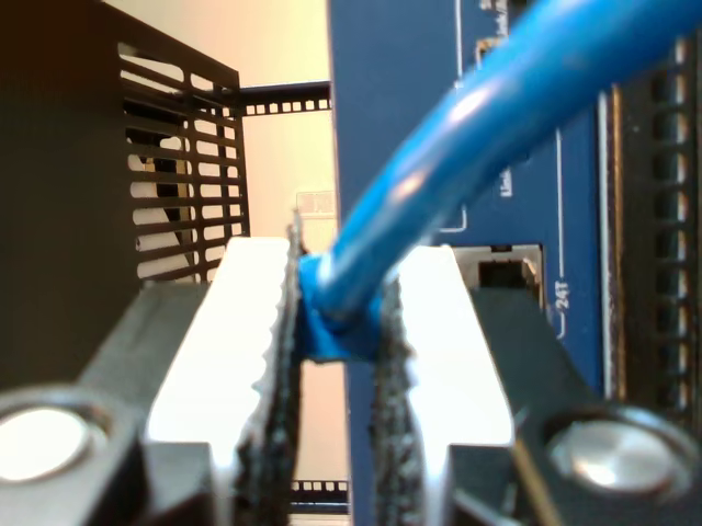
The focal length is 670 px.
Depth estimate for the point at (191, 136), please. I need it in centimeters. 41.9 centimeters
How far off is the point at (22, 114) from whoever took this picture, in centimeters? 26.9 centimeters
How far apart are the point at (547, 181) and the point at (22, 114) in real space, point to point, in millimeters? 234 millimeters
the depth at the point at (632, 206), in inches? 3.9 inches
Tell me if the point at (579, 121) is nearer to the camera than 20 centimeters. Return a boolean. true
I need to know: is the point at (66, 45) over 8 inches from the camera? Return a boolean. true
